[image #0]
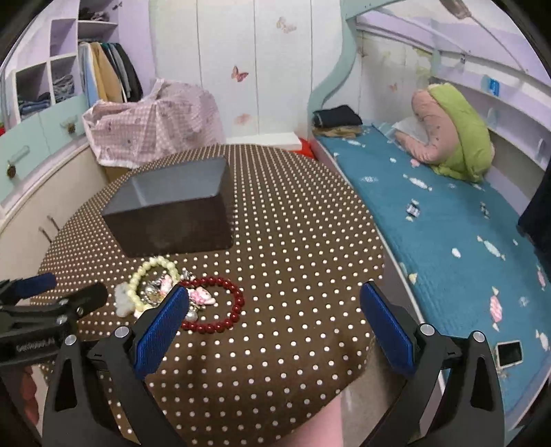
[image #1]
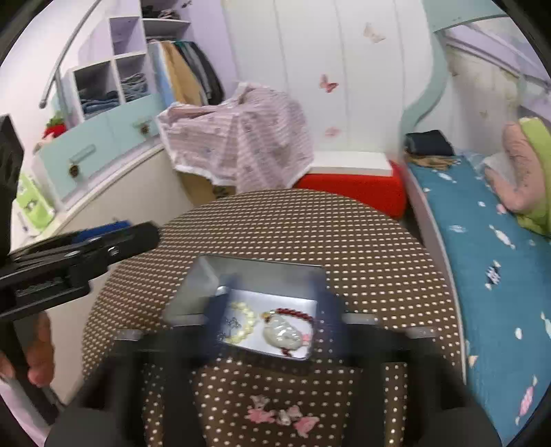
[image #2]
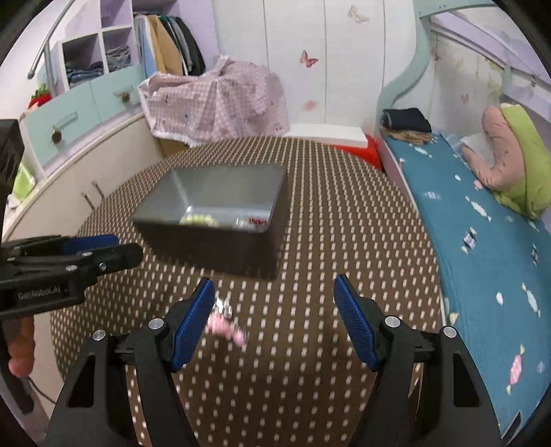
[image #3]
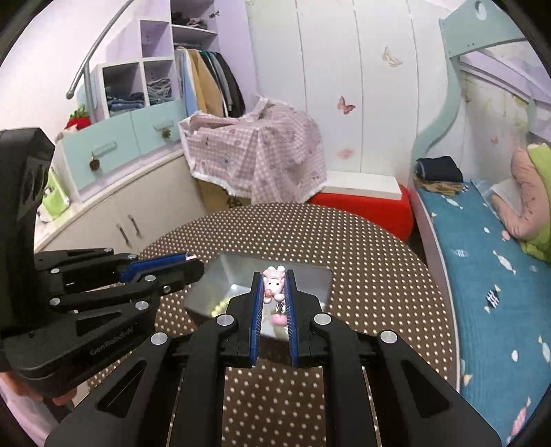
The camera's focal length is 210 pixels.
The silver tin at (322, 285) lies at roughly 20.8 cm from the camera.
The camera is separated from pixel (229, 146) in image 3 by 89.7 cm.
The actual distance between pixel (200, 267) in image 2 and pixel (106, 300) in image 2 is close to 13.1 cm.
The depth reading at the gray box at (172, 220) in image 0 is 19.5 cm.
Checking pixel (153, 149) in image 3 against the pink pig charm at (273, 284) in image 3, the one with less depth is the pink pig charm at (273, 284) in image 3.
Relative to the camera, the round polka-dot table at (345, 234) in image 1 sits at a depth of 32.5 cm.
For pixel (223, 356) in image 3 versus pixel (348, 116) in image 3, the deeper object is pixel (348, 116) in image 3.
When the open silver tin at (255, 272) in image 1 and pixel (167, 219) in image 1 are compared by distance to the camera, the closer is the open silver tin at (255, 272) in image 1.
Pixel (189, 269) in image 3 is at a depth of 14.4 cm.
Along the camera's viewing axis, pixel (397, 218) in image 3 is 118.1 cm out.
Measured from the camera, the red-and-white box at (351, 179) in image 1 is 119.4 cm away.
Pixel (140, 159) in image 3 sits 87.5 cm from the camera.
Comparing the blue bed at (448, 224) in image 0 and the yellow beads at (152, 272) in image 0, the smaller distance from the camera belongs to the yellow beads.
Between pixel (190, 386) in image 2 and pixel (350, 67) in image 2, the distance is 165.2 cm.
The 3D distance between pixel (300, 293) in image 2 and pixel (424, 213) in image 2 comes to 72.2 cm.
